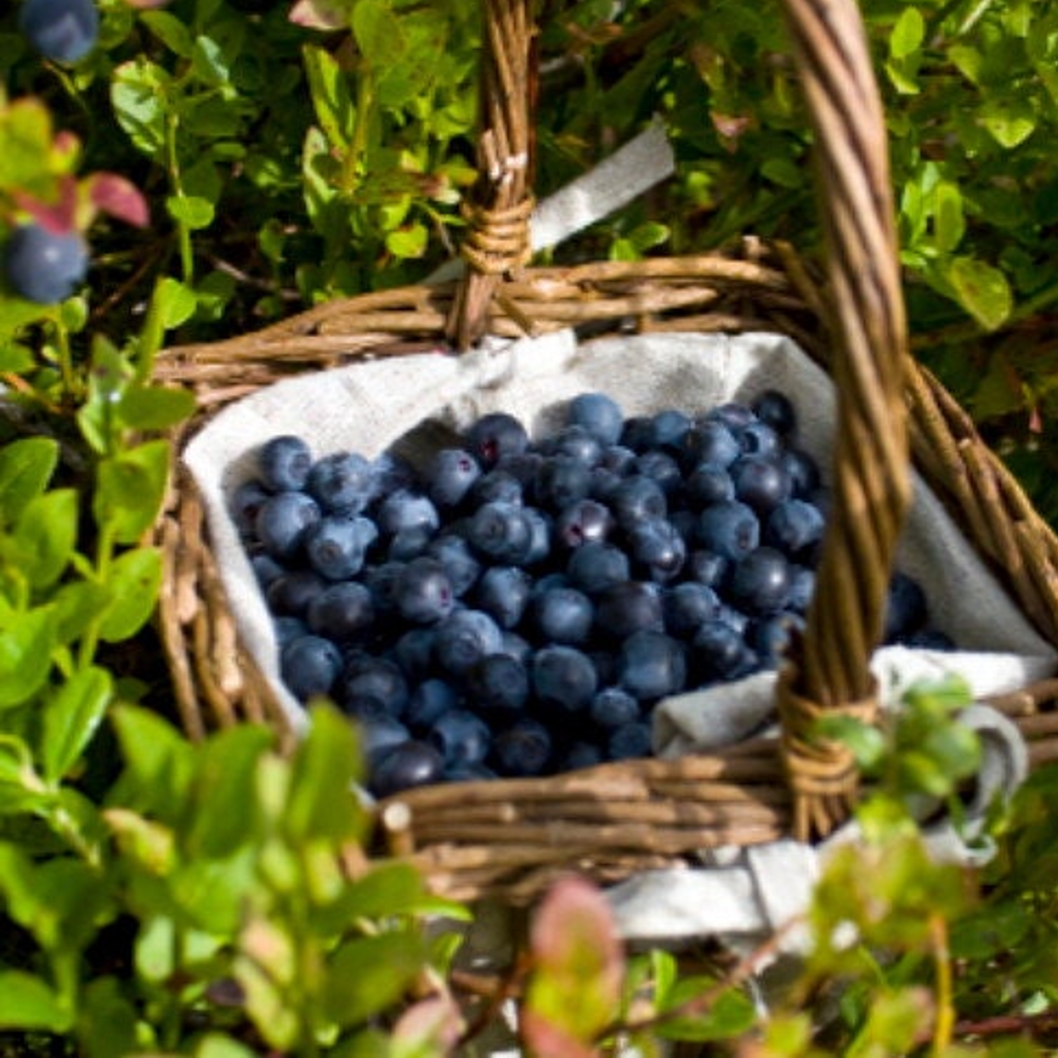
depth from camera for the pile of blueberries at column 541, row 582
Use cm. 35.8 cm, roughly.
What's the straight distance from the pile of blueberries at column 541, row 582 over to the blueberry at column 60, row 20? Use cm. Approximately 9.9 cm.
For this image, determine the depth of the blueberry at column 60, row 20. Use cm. Around 31.2 cm.
